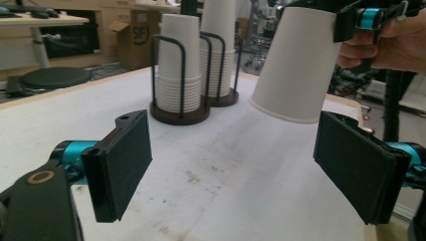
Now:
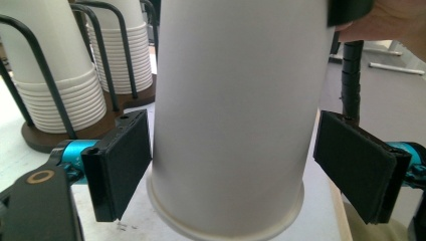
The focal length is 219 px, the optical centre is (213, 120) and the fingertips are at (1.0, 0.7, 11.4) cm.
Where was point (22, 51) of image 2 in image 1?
[171, 58]
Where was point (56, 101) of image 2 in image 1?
[181, 91]
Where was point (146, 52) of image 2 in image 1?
[230, 70]
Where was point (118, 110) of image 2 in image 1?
[206, 106]
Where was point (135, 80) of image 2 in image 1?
[220, 88]
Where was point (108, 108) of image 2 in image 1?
[201, 103]
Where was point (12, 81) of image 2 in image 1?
[154, 74]
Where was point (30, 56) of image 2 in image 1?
[177, 61]
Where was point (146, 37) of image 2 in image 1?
[233, 60]
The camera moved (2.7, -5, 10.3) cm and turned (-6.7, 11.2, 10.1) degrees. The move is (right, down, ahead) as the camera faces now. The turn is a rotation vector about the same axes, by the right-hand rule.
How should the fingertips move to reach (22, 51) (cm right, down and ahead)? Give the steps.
Match in image 1: (171, 58)
Lens distortion: small
With the camera's turn undone = (171, 58) rotated by (6.7, -11.2, -10.1) degrees = (108, 38)
Shift in x = 108 − 22 = 86 px
Pixels from centre = 108 − 213 = -105 px
Depth = (focal length × move right − pixels from centre × move ahead) / shift = (219 × 2.7 − (-105) × 10.3) / 86 = (591.3 − (-1081.5)) / 86 = 1672.8 / 86 = 19.5 cm
Right of the camera ≈ -17.2 cm
Down from the camera ≈ -6.2 cm
From the fingertips = (right, down, depth) − fingertips = (-17.2, -6.2, 19.5) − (1.0, 0.7, 11.4) = (-18.2, -6.9, 8.1) cm
If I closed now, would that point be between the fingertips? no
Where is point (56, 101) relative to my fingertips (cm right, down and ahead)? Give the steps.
Match in image 1: (181, 91)
Lens distortion: small
With the camera's turn undone = (181, 91) rotated by (6.7, -11.2, -10.1) degrees = (127, 73)
Shift in x = 127 − 56 = 71 px
Pixels from centre = 127 − 213 = -86 px
Depth = (focal length × move right − pixels from centre × move ahead) / shift = (219 × 2.7 − (-86) × 10.3) / 71 = (591.3 − (-885.8)) / 71 = 1477.1 / 71 = 20.8 cm
Right of the camera = (x − centre x) × depth / focal length = (56 − 213) × 20.8 / 219 = -14.9 cm
Down from the camera = (y − centre y) × depth / focal length = (101 − 120) × 20.8 / 219 = -1.8 cm
From the fingertips = (right, down, depth) − fingertips = (-14.9, -1.8, 20.8) − (1.0, 0.7, 11.4) = (-15.9, -2.5, 9.4) cm
If I closed now, would that point be between the fingertips? no
